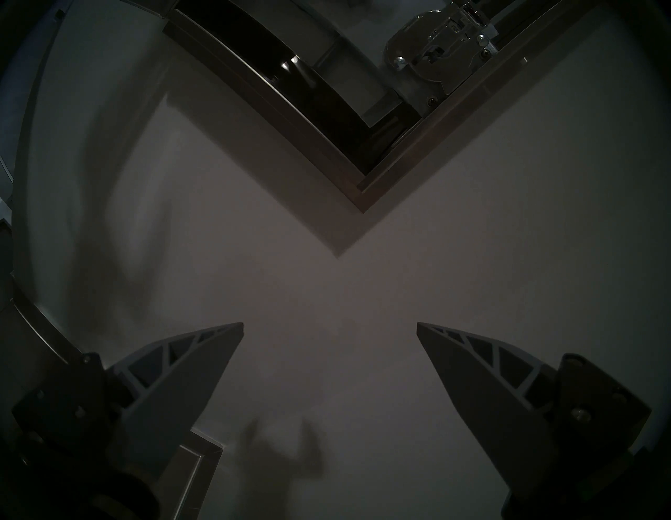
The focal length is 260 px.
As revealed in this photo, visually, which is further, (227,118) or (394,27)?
(227,118)

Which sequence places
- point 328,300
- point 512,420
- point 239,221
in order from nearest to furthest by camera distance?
1. point 512,420
2. point 239,221
3. point 328,300

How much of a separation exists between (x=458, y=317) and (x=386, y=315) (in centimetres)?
11.4

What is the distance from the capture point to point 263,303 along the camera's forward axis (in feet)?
1.364

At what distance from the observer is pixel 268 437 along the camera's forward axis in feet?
2.027

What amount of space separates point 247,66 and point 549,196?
0.381m

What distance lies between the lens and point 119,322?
1.580 ft

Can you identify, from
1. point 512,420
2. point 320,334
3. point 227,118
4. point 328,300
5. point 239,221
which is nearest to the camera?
point 512,420

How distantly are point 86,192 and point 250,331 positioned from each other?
1.214 feet

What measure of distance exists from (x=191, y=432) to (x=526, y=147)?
1027 millimetres

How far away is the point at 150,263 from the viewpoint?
0.403m

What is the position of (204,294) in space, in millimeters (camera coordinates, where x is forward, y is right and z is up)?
(421, -217, -63)

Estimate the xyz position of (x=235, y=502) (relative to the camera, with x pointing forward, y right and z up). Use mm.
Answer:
(668, -308, -787)

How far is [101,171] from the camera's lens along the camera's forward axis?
33.6cm

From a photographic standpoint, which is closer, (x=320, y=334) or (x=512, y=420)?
(x=512, y=420)

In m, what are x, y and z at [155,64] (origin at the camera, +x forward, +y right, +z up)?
(0.264, -0.222, 0.245)

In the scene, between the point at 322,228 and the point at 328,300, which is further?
the point at 328,300

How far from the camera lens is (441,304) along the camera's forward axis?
38.0 centimetres

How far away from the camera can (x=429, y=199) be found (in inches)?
12.26

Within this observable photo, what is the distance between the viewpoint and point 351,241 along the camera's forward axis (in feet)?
1.146

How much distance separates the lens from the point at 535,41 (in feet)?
0.658

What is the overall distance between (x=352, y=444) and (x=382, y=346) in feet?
1.107

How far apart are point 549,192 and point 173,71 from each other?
49.7 cm
